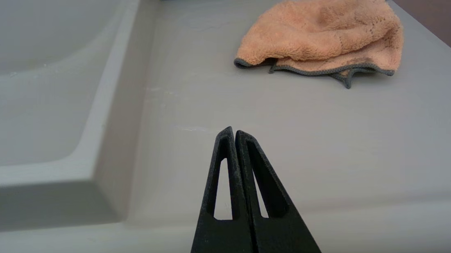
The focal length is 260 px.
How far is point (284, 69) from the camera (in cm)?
29.8
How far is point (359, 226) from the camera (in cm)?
18.7
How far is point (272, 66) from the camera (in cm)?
29.5
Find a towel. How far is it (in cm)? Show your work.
Location: (336, 38)
Edges: (241, 44), (402, 44)
Span in pixels = 402 - 241 = 161 px
Actual span ~ 16.7 cm
Depth = focal length * actual span / span in pixels = 260 * 16.7 / 161 = 27.0 cm
